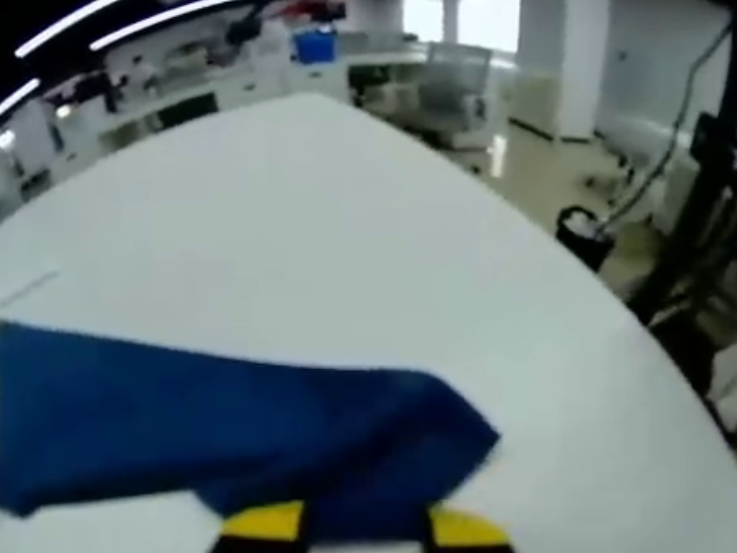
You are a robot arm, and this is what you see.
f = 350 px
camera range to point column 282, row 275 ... 0.222 m
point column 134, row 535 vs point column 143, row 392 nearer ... Point column 134, row 535
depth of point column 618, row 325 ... 0.175 m
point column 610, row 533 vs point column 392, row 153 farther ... Point column 392, row 153
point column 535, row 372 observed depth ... 0.154 m
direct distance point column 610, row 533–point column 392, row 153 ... 0.395 m
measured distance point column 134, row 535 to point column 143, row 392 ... 0.077 m
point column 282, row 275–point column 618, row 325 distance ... 0.216 m
